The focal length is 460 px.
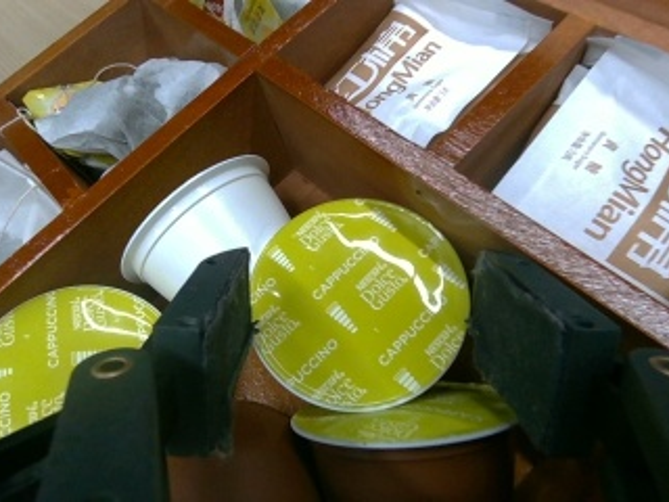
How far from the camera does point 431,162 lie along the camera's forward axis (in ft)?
0.35

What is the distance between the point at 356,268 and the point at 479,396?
0.04m

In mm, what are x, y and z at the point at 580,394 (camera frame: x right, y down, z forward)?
(35, 21, 66)

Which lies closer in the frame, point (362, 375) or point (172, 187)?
point (362, 375)

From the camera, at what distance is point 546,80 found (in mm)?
114

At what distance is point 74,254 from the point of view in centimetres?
12.0

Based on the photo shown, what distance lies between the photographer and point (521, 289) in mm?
75

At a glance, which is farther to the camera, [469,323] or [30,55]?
[30,55]

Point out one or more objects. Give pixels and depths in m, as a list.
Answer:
- white capsule (203, 224): 0.112 m
- green-lidded capsule (362, 283): 0.110 m

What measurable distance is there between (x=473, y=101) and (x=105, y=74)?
0.13 metres

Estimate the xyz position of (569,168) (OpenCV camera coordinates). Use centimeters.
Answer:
(5.6, -2.0, 11.0)

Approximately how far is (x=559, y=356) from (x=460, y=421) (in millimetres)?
24

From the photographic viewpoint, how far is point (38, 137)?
0.428 feet

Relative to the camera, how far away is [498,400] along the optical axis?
8.6cm

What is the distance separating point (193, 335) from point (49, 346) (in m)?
0.07

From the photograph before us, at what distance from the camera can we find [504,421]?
7.6cm

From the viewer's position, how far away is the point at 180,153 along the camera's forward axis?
0.411 ft

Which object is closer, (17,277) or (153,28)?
(17,277)
